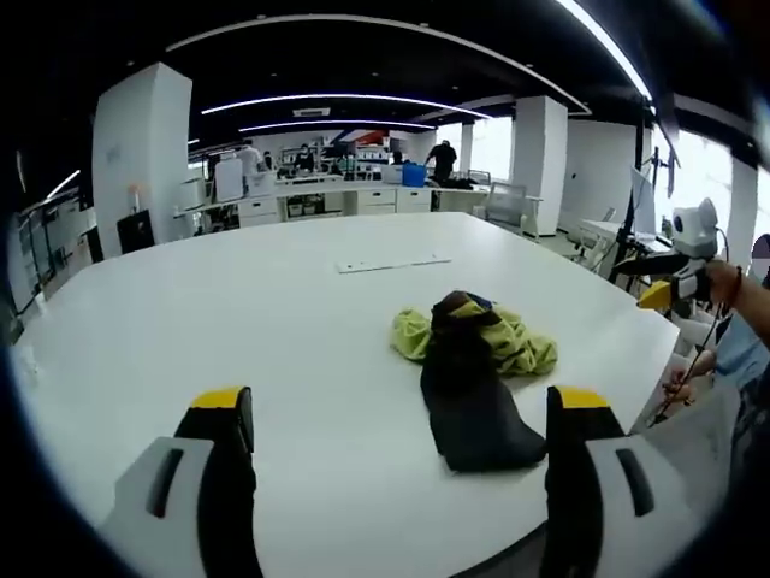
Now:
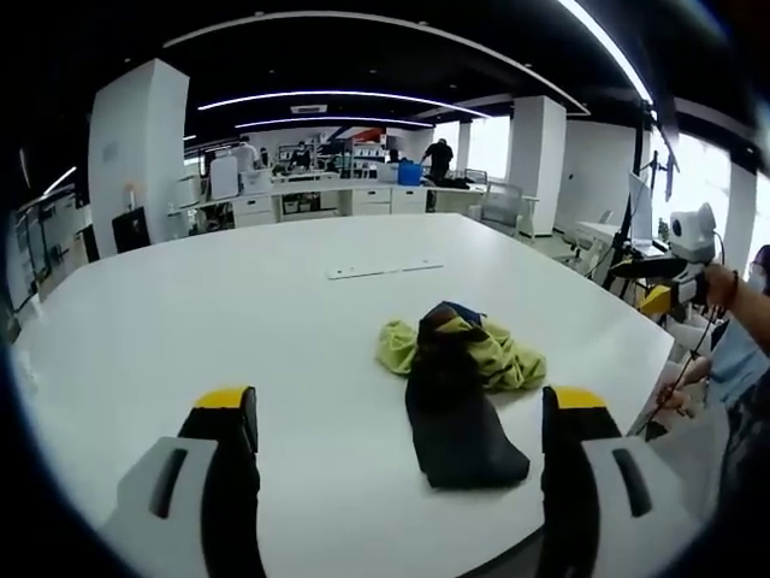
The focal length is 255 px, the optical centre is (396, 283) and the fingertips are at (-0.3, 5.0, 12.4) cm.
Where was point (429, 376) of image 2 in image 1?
[444, 359]
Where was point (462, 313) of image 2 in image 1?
[475, 299]
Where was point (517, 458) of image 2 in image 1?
[535, 439]
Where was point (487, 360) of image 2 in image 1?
[501, 343]
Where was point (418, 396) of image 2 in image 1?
[433, 380]
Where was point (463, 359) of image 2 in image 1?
[477, 342]
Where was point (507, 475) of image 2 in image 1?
[525, 456]
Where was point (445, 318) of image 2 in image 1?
[459, 303]
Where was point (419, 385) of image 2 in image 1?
[434, 369]
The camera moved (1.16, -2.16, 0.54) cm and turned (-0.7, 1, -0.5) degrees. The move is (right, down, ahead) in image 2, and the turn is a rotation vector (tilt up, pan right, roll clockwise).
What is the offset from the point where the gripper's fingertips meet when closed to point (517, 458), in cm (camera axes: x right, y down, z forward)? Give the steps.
In image 1: (535, 439)
Lens distortion: too large to triangulate
Depth ~ 19.6 cm
Right of the camera ~ 12.6 cm
Down from the camera ~ 18.1 cm
Offset = (right, down, depth) - fingertips = (12.6, 18.1, 19.6) - (-0.3, 5.0, 12.4) = (12.9, 13.1, 7.2) cm
Would closing now pinch that exact spot? no
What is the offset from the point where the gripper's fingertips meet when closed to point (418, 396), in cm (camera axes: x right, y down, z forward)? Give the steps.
In image 1: (433, 380)
Lens distortion: too large to triangulate
Depth ~ 28.0 cm
Right of the camera ~ 2.6 cm
Down from the camera ~ 13.3 cm
Offset = (right, down, depth) - fingertips = (2.6, 13.3, 28.0) - (-0.3, 5.0, 12.4) = (2.9, 8.3, 15.6) cm
Would closing now pinch that exact spot? no
